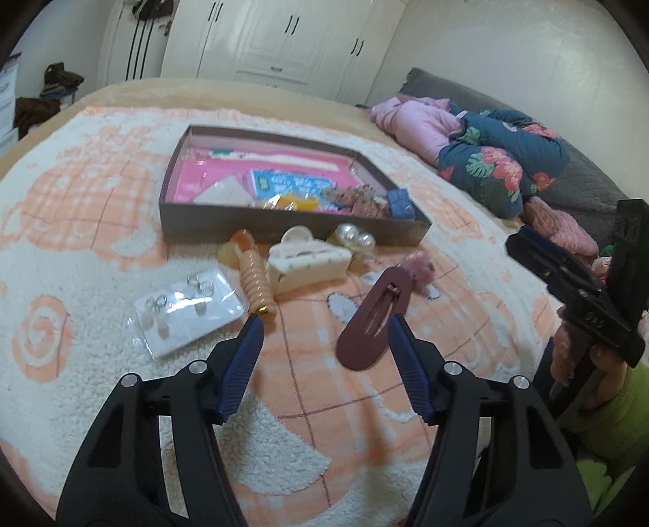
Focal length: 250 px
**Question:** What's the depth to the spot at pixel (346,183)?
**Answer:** 386mm

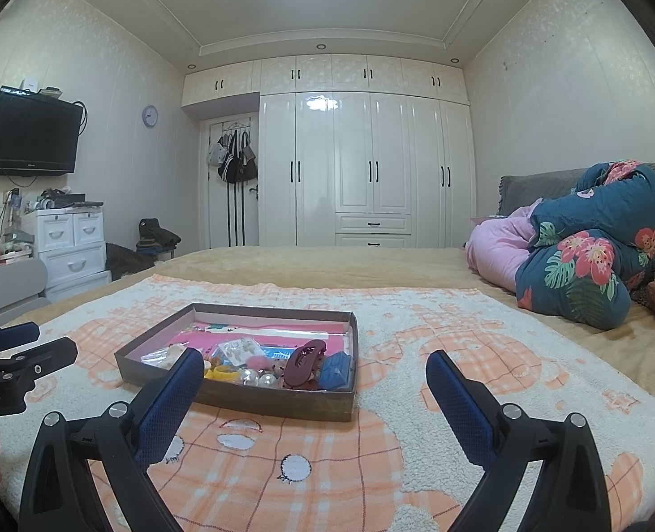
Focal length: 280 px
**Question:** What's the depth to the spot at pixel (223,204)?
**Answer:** 3346mm

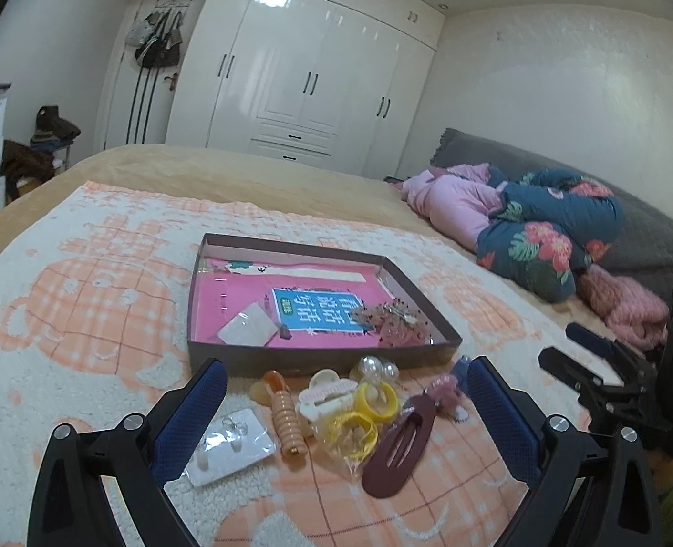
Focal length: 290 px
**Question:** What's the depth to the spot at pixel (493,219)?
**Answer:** 902mm

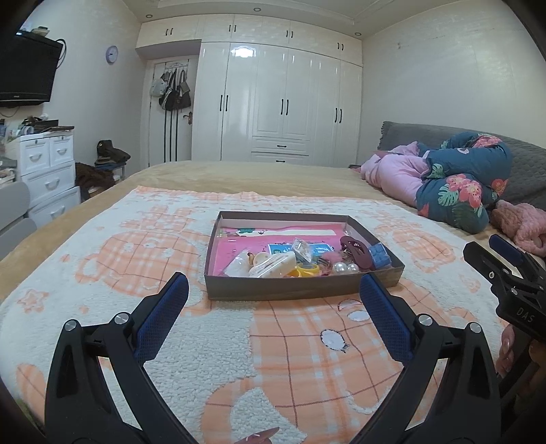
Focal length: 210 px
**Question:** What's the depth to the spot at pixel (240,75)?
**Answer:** 2280mm

